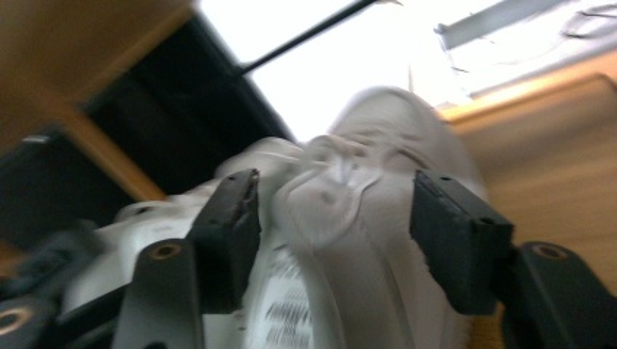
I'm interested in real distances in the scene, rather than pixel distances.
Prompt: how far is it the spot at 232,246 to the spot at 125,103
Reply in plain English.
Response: From the spot at 232,246 to the spot at 125,103 it is 1.52 m.

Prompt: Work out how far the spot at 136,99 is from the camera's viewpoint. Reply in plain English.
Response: Along the camera's viewing axis, the spot at 136,99 is 1.38 m out.

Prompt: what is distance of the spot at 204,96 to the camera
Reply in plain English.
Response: Measured from the camera, the spot at 204,96 is 1.50 m away.

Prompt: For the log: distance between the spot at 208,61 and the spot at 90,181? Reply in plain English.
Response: The direct distance between the spot at 208,61 and the spot at 90,181 works out to 0.66 m.

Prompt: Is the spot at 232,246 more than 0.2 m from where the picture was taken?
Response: No.

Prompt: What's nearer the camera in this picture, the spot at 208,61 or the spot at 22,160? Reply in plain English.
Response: Of the spot at 208,61 and the spot at 22,160, the one in front from the camera's view is the spot at 22,160.

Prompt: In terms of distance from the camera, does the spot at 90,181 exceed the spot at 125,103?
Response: No.

